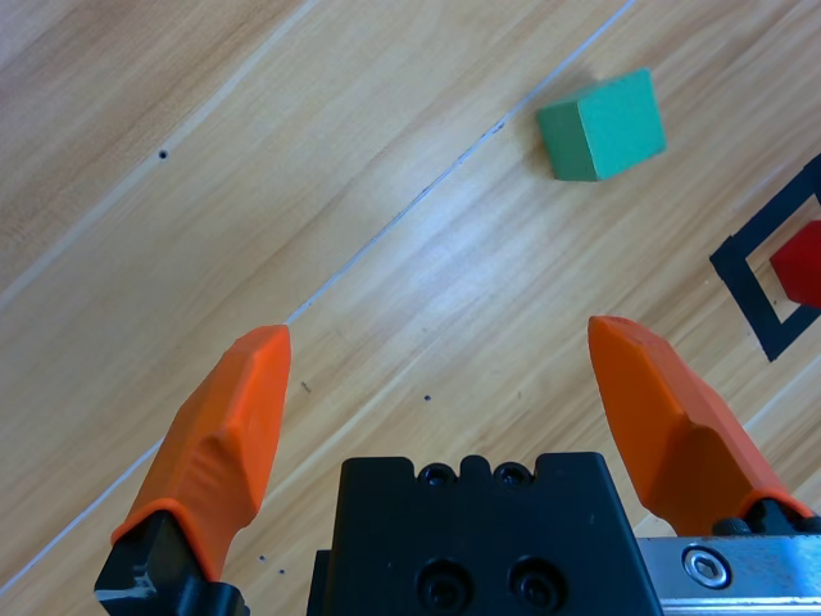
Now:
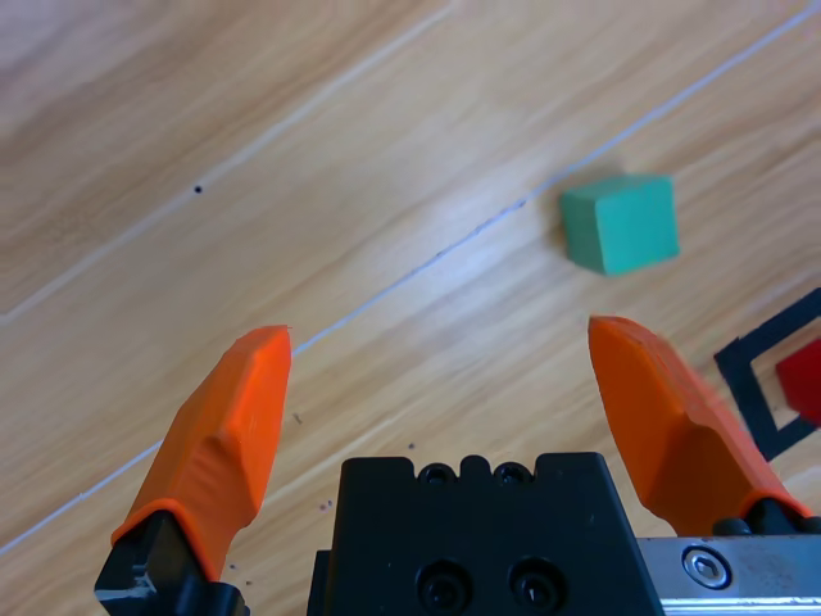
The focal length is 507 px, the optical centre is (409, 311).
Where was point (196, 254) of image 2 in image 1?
[171, 226]
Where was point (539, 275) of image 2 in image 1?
[528, 198]
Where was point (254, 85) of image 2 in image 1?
[204, 33]
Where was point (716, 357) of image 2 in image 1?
[712, 259]
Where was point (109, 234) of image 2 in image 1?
[73, 217]
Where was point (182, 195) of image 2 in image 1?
[147, 163]
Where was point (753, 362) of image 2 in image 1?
[748, 258]
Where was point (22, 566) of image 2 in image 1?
[36, 596]
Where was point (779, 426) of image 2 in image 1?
[782, 319]
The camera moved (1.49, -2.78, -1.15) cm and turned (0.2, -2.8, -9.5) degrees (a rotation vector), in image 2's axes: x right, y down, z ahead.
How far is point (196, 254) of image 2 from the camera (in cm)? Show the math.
In image 1: (171, 226)
Lens distortion: small
Without the rotation = (171, 226) rotated by (-0.2, 2.8, 9.5) degrees = (217, 194)
Parallax in y = 194 − 254 = -60 px
Pixels from centre = 194 − 311 = -117 px
Depth = (focal length × move down − pixels from centre × move ahead) ÷ parallax = (507 × (-2.78) − (-117) × (-1.15)) ÷ (-60) = (-1409.46 − 134.55) ÷ (-60) = -1544.01 ÷ (-60) = 25.7 cm
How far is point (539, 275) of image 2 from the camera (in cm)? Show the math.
In image 1: (528, 198)
Lens distortion: small
Without the rotation = (528, 198) rotated by (-0.2, 2.8, 9.5) degrees = (571, 222)
Parallax in y = 222 − 275 = -53 px
Pixels from centre = 222 − 311 = -89 px
Depth = (focal length × move down − pixels from centre × move ahead) ÷ parallax = (507 × (-2.78) − (-89) × (-1.15)) ÷ (-53) = (-1409.46 − 102.35) ÷ (-53) = -1511.81 ÷ (-53) = 28.5 cm
